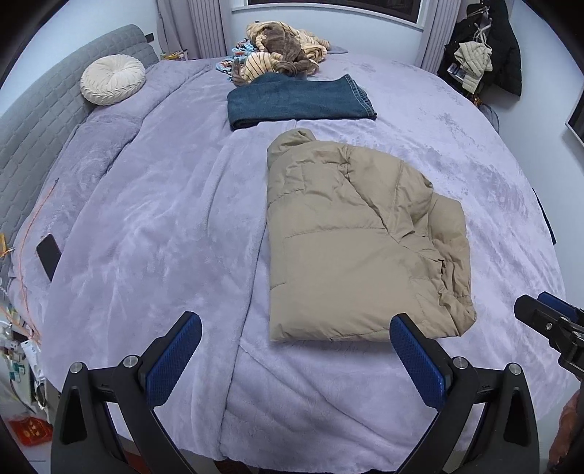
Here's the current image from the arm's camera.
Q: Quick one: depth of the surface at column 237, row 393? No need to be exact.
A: Looks like 0.26m.
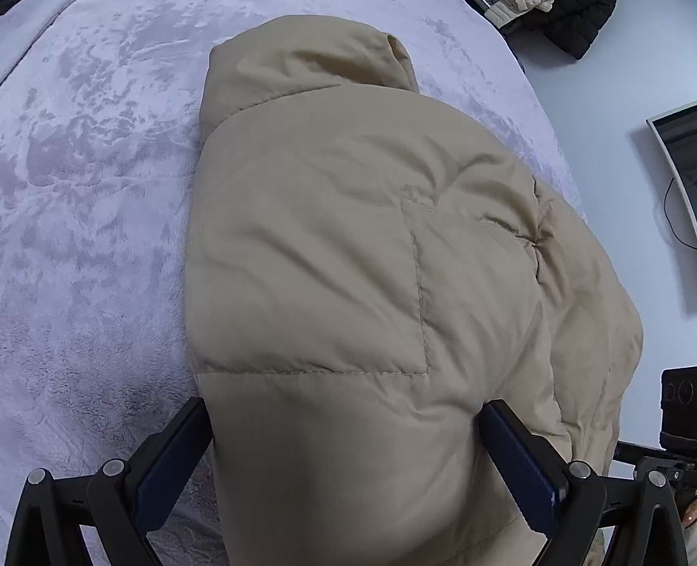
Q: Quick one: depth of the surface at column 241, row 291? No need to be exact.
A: Looks like 0.10m.
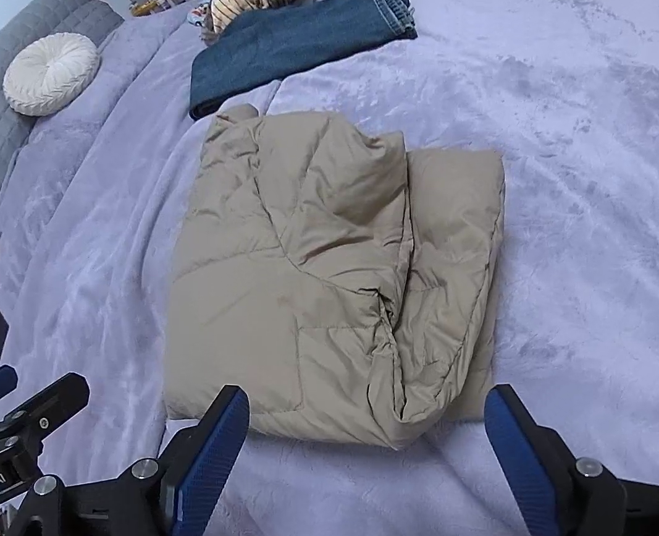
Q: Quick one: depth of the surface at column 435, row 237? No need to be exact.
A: Looks like 0.25m.
